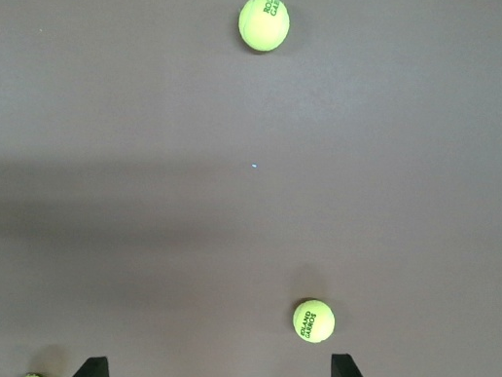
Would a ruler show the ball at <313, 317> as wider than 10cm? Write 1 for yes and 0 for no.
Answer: 0
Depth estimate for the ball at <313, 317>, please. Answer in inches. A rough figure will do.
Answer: 24in
